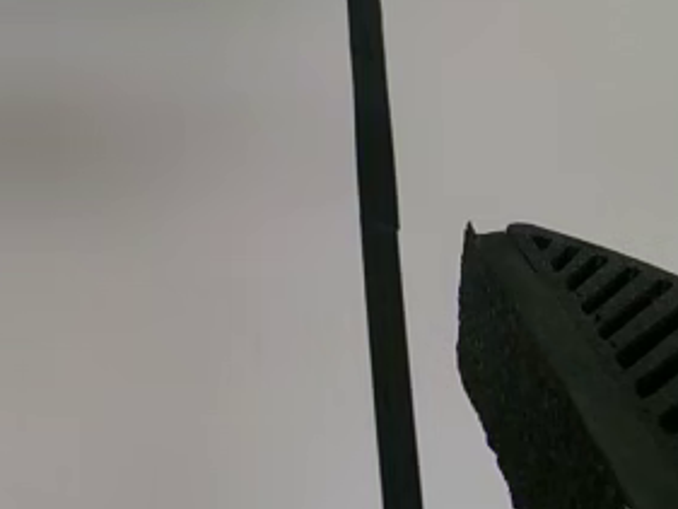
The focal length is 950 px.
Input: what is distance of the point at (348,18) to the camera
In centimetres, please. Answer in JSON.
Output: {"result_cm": 52.2}
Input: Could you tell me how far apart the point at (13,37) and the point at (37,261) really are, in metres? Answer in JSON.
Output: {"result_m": 0.130}
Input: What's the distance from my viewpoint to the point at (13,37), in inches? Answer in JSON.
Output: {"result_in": 19.0}
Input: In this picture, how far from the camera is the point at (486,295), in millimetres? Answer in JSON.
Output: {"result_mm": 110}
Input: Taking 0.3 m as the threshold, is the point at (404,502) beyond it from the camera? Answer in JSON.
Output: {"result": true}
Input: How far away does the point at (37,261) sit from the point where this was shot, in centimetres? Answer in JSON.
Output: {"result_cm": 44.1}
